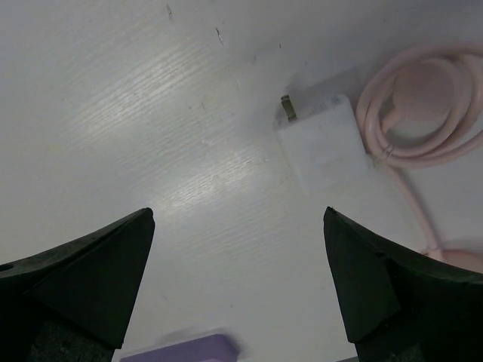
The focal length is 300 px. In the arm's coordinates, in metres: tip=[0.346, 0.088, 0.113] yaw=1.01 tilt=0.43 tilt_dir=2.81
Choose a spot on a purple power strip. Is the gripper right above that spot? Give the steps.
Purple power strip: pixel (212, 348)
Where the gripper would land: (255, 147)
Offset right in the picture ≈ -0.049 m
Offset up in the picture ≈ -0.251 m
Picture right, in the arm's axes = (cos(yaw), sin(yaw)) = (cos(1.01), sin(1.01)) = (0.532, 0.847)
Picture up, in the arm's axes = (-sin(yaw), cos(yaw)) = (-0.847, 0.532)
Move = offset right × picture right + offset up × picture up = -0.049 × (0.532, 0.847) + (-0.251) × (-0.847, 0.532) = (0.187, -0.175) m
New position = tip + move = (0.346, 0.088) + (0.187, -0.175) = (0.533, -0.087) m
Distance to move = √(0.187² + (-0.175)²) = 0.256 m
Lined up (within 0.02 m)? 0.256 ≥ 0.02, so no
